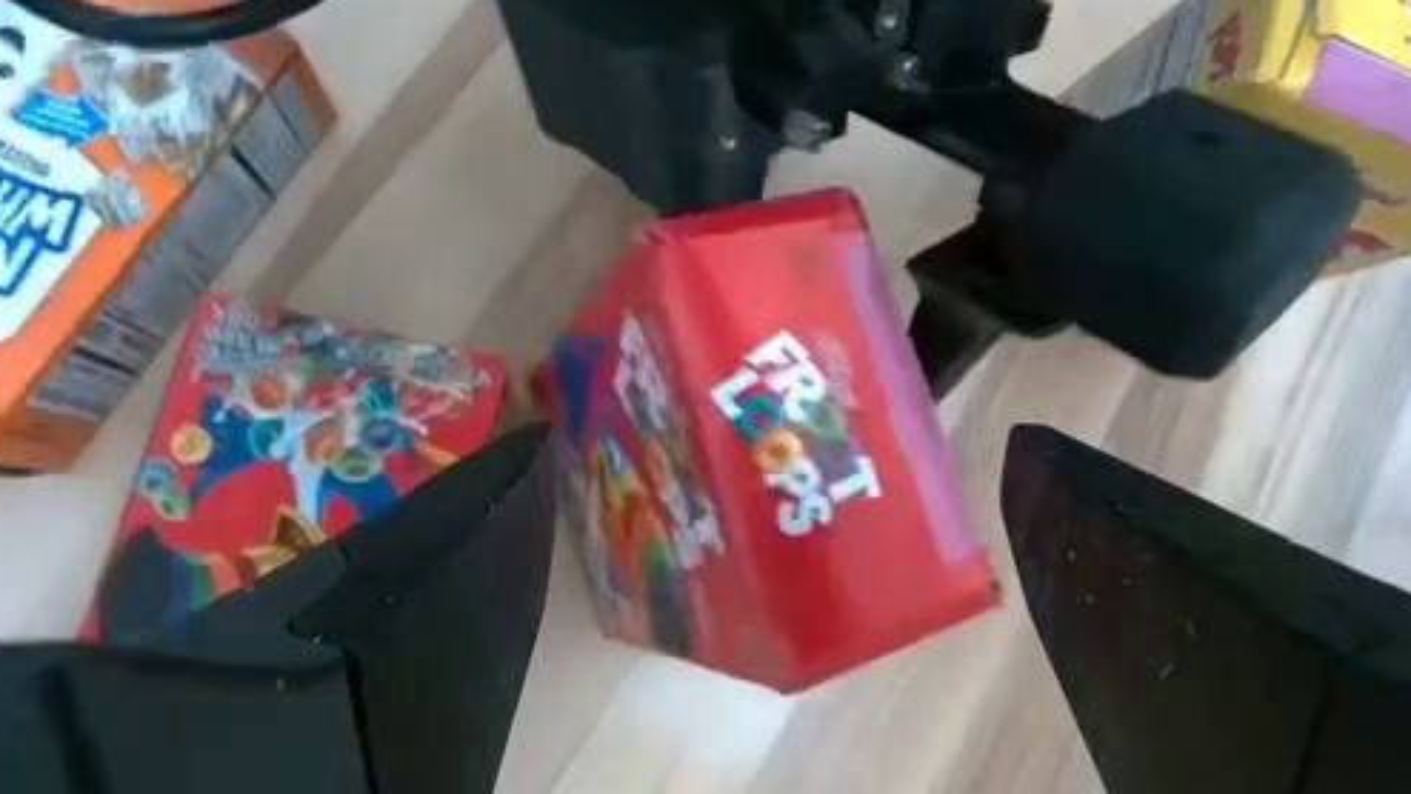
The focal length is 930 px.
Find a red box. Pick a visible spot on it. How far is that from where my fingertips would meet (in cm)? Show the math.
Where the fingertips would meet: at (788, 467), depth ≈ 10.9 cm
Red box: at (761, 484), depth ≈ 12.0 cm
Ahead = object depth - fingertip depth = 12.0 - 10.9 = 1.1 cm
Right of the fingertips ≈ -0.2 cm
Down from the fingertips ≈ 0.4 cm
Straight-line distance = √(ahead² + right² + down²) = √(1.1² + (-0.2)² + 0.4²) = 1.2 cm
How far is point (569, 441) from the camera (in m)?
0.208
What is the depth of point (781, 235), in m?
0.127
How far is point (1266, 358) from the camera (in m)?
0.304
